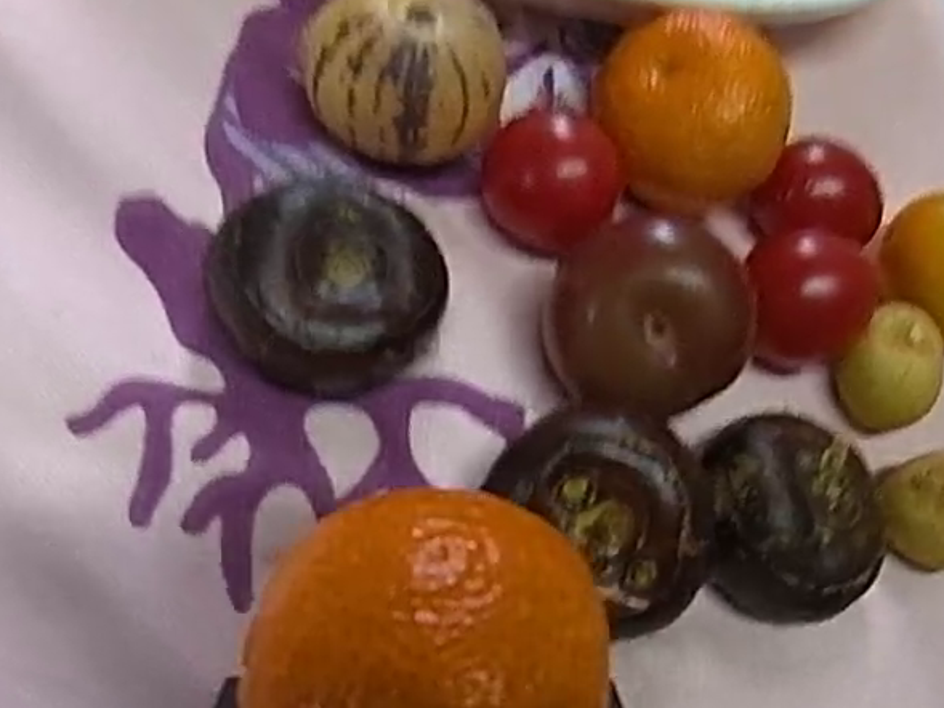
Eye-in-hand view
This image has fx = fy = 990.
the dark purple fruit at pixel (x=329, y=284) width across	4.1 cm
sensor-to-dark purple fruit at pixel (x=329, y=284) distance	17.1 cm
